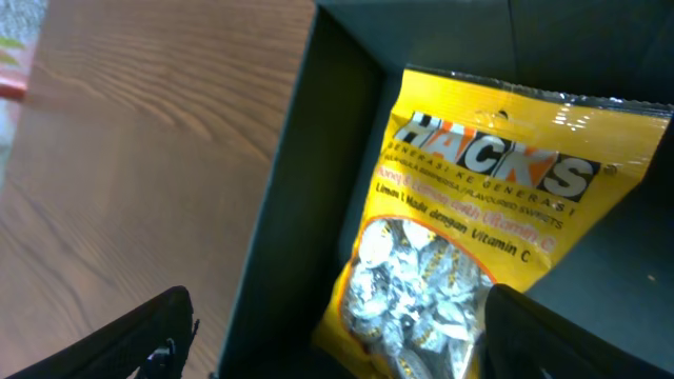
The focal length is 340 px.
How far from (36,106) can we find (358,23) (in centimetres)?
63.2

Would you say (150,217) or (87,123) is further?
(87,123)

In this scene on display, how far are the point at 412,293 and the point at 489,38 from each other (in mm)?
111

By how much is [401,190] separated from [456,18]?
0.253 feet

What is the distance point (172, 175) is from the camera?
0.323 metres

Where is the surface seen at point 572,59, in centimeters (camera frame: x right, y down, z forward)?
(8.8, -4.7, 12.4)

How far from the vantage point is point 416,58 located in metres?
0.170

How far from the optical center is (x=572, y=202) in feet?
0.434

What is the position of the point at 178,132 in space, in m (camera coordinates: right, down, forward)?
(-0.148, -0.053, 0.325)

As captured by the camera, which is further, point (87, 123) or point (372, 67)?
point (87, 123)

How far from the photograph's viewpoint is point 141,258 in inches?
13.29

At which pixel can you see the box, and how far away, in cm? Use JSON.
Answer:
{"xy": [284, 211], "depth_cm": 16.0}

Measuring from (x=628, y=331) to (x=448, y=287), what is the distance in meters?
0.074

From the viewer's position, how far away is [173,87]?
338 mm

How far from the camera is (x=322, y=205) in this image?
0.603ft

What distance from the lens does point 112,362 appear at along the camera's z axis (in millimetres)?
65

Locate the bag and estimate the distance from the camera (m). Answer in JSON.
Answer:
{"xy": [475, 242], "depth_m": 0.141}

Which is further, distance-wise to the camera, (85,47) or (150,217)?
(85,47)

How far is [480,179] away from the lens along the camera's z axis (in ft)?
0.498
